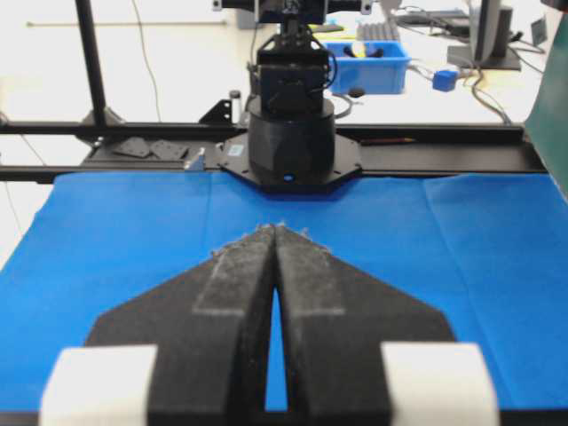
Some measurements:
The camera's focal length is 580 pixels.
Find the distance between pixel column 415, row 249 and the camera. Reply in plain English.
Answer: In camera coordinates, pixel column 415, row 249 has a depth of 48 centimetres.
Estimate the distance between the camera and pixel column 31, row 286. Reply in plain English.
Answer: The scene depth at pixel column 31, row 286 is 44 centimetres.
Estimate how far from the lens pixel column 524, row 154 is. Reply in plain English.
Answer: Pixel column 524, row 154 is at a depth of 65 centimetres.
Is pixel column 387, row 299 nearer to the point the photo was taken from than pixel column 487, row 185? Write 1 for yes and 0 for no.
Answer: 1
